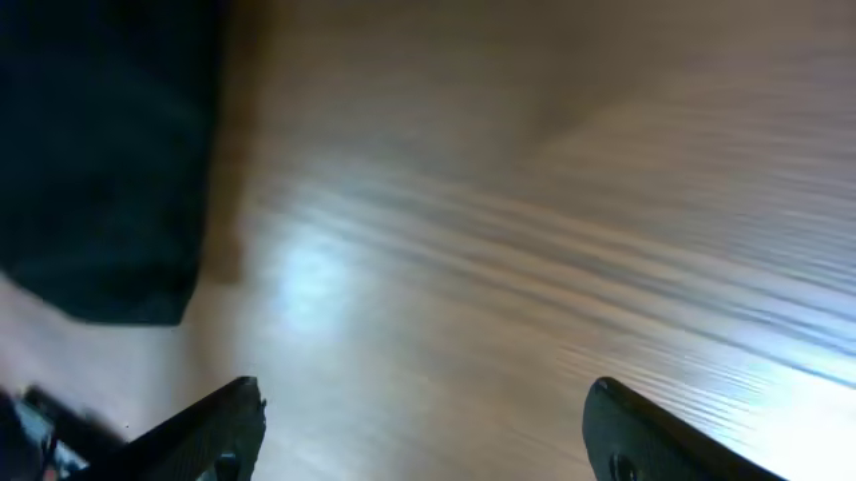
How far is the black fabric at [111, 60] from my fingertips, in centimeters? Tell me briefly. From the fingertips, the distance to the black fabric at [111, 60] comes to 20.7 centimeters.
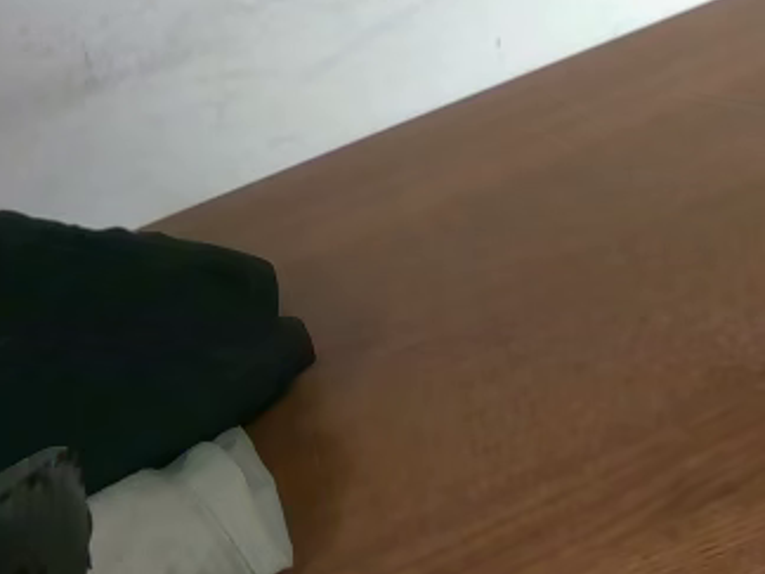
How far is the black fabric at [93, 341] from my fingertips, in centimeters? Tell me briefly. From the fingertips, the distance to the black fabric at [93, 341] comes to 32.9 centimeters.
